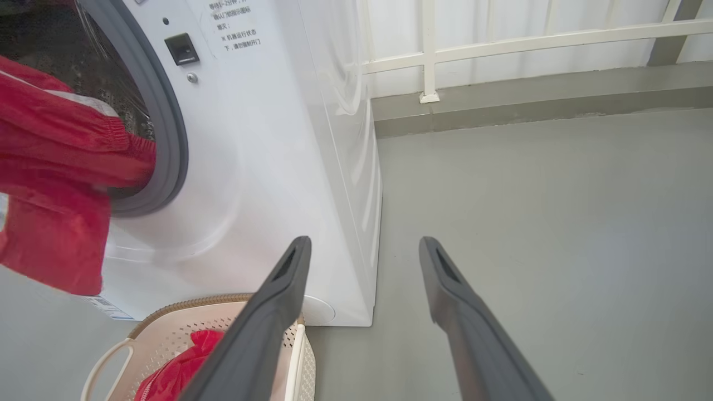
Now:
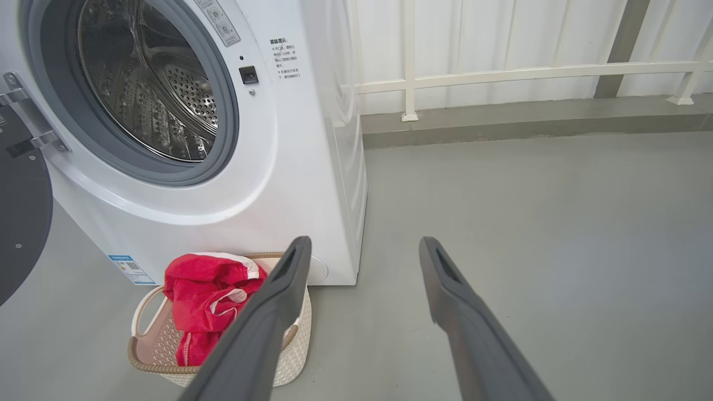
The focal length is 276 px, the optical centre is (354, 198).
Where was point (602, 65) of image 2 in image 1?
[663, 25]
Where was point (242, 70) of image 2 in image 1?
[170, 42]
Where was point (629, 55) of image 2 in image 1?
[696, 10]
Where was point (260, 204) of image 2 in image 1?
[233, 236]
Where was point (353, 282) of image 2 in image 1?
[368, 322]
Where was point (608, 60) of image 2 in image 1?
[674, 17]
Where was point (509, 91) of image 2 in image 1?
[547, 60]
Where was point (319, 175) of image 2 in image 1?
[310, 198]
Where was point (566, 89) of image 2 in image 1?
[616, 56]
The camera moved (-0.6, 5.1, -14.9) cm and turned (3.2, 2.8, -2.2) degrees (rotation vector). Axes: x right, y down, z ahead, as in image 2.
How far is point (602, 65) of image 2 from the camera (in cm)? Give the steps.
In image 1: (663, 25)
Lens distortion: too large to triangulate
Depth by eye ≈ 105.2 cm
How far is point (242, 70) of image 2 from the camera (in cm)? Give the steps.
In image 1: (170, 42)
Lens distortion: small
Without the rotation = (170, 42) rotated by (-3.2, -2.8, 2.2) degrees = (162, 50)
Parallax in x = 162 - 242 = -80 px
Pixels from centre = 162 - 354 = -192 px
Depth = (focal length * move right - pixels from centre * move ahead) / parallax = (276 * (-0.6) - (-192) * (-14.9)) / (-80) = (-165.6 - 2860.8) / (-80) = -3026.4 / (-80) = 37.8 cm
